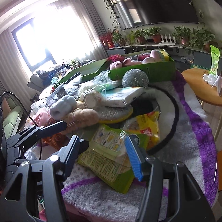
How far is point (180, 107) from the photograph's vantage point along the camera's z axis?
0.21m

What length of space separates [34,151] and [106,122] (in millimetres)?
269

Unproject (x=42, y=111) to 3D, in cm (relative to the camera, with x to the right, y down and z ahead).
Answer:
(-22.8, 0.1, 29.5)

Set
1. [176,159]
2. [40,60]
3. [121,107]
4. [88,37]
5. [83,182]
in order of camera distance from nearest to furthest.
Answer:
[176,159] → [83,182] → [121,107] → [40,60] → [88,37]

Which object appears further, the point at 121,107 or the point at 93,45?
the point at 93,45

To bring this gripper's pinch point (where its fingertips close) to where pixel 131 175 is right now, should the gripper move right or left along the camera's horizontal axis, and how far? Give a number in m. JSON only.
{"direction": "right", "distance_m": 0.042}

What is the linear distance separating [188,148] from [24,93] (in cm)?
291.4

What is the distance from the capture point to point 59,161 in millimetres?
69

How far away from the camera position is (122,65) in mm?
344

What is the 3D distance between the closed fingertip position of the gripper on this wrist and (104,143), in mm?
53

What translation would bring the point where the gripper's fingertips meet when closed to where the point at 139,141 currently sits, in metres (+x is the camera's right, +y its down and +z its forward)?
(0.056, 0.013, 0.032)

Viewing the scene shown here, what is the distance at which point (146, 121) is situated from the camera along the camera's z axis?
0.19 meters

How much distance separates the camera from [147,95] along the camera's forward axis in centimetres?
25.9

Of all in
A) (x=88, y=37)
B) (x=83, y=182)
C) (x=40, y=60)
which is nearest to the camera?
(x=83, y=182)

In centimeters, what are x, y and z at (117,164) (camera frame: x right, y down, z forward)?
(1.1, 8.3, 14.9)

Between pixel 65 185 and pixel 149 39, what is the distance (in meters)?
2.02

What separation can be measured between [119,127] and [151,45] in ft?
5.48

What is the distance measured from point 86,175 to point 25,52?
2.92m

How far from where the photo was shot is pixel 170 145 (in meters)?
0.16

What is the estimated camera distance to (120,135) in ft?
0.59

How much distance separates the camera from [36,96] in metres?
1.99

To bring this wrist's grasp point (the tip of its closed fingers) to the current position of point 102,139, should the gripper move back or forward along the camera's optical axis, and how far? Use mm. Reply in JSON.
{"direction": "forward", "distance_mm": 55}

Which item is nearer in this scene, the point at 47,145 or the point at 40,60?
the point at 47,145

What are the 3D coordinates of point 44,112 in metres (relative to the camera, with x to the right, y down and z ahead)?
(-0.211, 0.005, 0.285)

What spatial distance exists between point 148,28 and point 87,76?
5.640ft

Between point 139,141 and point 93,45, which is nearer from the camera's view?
point 139,141

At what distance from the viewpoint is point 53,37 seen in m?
1.83
